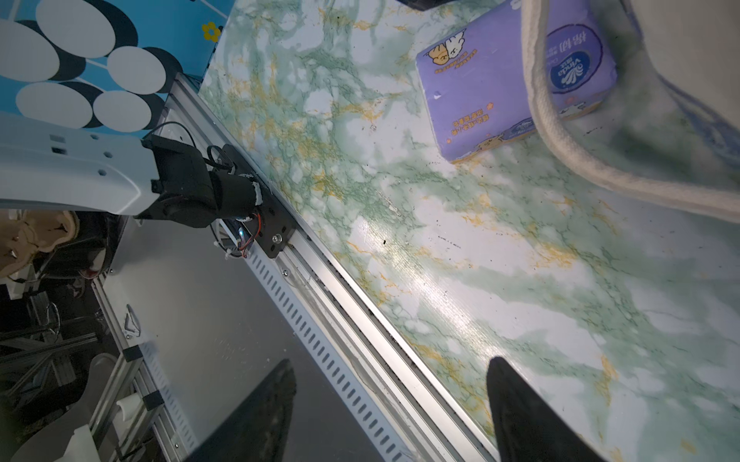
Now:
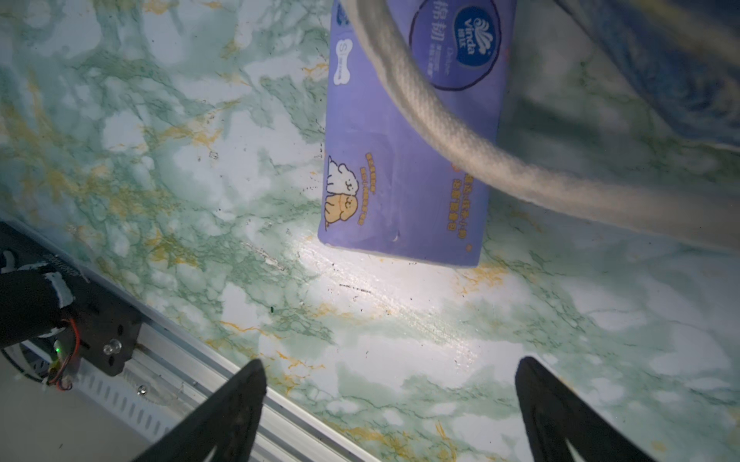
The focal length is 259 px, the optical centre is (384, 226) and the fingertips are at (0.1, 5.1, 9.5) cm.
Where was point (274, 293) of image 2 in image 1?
[389, 230]
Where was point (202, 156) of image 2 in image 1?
[365, 127]
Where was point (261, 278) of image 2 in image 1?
[383, 218]
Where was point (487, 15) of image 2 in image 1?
[587, 58]
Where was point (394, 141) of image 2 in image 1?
[502, 133]
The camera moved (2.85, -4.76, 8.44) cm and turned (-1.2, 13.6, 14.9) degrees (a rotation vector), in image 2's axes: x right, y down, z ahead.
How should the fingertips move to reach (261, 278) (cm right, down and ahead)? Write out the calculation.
Match in image 1: (383, 218)
Lens distortion: small
With the camera's turn undone = (383, 218) rotated by (1.2, -13.6, -14.9) degrees = (318, 221)
Shift in x = 318 - 261 = 57 px
Pixels from centre = 318 - 384 = -66 px
Depth = (focal length * move right - pixels from centre * move ahead) / shift = (259 * 2.85 - (-66) * 8.44) / 57 = (738.15 - (-557.04)) / 57 = 1295.19 / 57 = 22.7 cm
Right of the camera: about -10.9 cm
Down from the camera: about 4.3 cm
From the fingertips = (right, down, depth) - fingertips = (-10.9, 4.3, 22.7) - (0.1, 5.1, 9.5) = (-11.0, -0.8, 13.2) cm
Between the fingers? no
